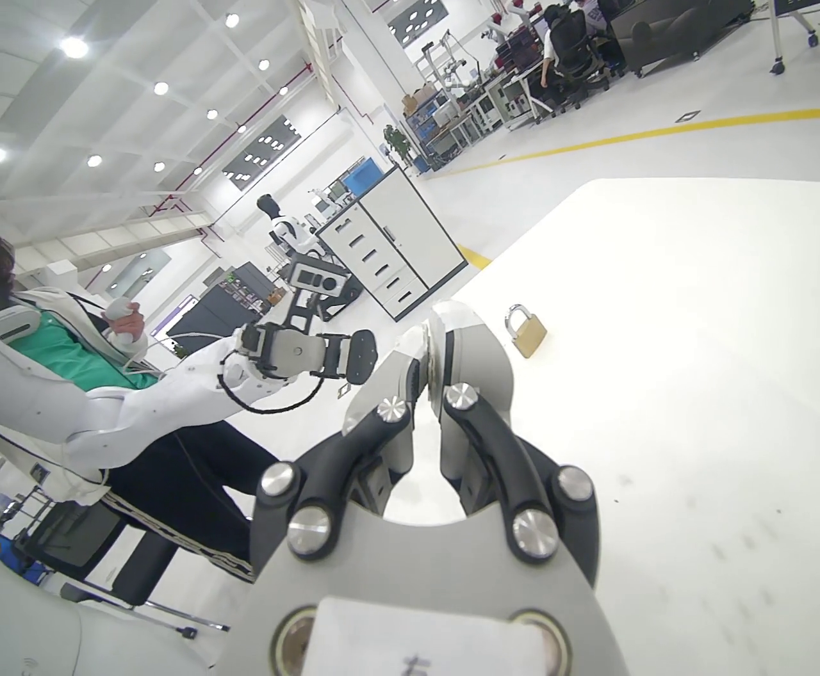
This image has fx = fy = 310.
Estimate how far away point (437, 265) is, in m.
2.06
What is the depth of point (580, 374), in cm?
30.4
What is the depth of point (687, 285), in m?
0.29
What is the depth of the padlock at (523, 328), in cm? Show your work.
Real size ≈ 4.0 cm
Opposite edges: (512, 338), (537, 318)
Size in pixels = √((537 - 512)² + (338 - 318)²) = 32 px
Depth = focal length · real size / size in pixels = 310 · 4.0 / 32 = 38.8 cm
